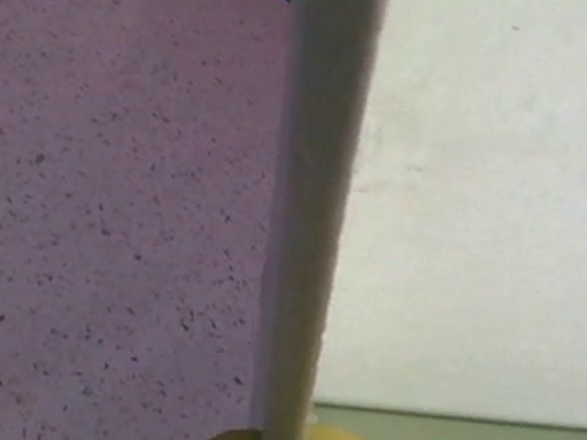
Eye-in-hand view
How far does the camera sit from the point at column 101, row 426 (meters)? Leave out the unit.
0.269
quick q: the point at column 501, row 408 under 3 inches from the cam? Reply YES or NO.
NO
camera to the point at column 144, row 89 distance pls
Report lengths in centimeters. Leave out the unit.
43.8
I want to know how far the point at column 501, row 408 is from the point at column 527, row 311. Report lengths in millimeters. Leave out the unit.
21
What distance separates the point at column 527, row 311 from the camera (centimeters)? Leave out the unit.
12.3
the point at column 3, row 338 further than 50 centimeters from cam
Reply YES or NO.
NO
